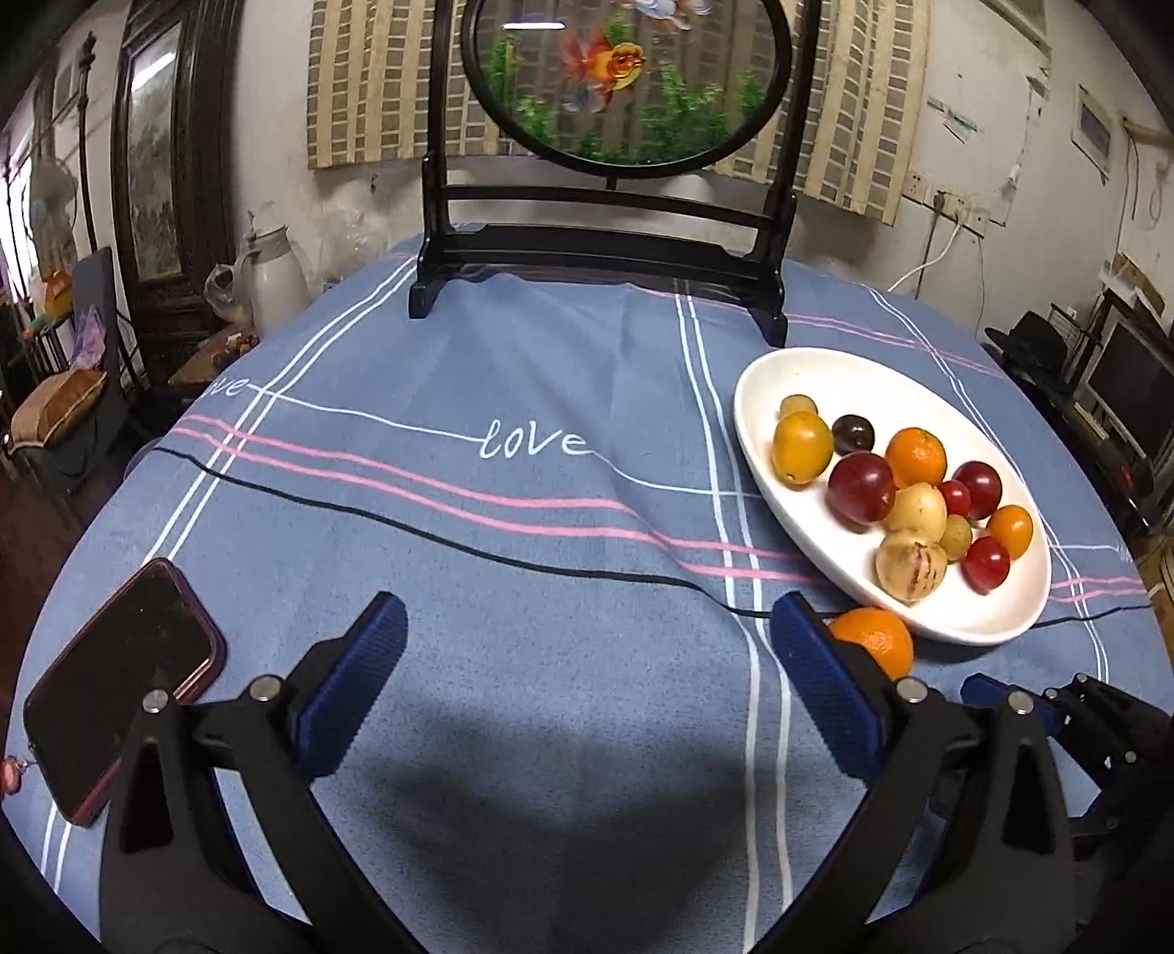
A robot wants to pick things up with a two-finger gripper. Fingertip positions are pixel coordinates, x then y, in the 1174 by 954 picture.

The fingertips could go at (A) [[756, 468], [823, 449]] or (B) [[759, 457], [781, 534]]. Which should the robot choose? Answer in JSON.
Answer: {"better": "A", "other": "finger_hits_object"}

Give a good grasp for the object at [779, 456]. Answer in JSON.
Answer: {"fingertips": [[769, 431], [805, 499]]}

